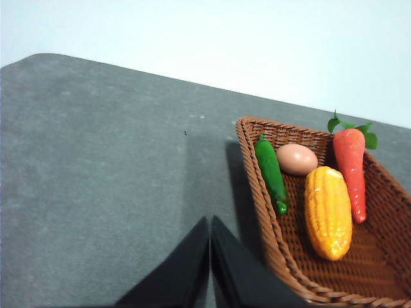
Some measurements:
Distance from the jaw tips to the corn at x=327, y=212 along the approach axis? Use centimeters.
14.5 cm from the fingertips.
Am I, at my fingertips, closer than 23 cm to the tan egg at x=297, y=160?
nope
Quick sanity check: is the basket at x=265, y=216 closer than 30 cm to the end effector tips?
yep
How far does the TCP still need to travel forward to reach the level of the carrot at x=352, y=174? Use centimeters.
About 24.6 cm.
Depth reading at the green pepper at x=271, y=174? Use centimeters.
35.8 cm.
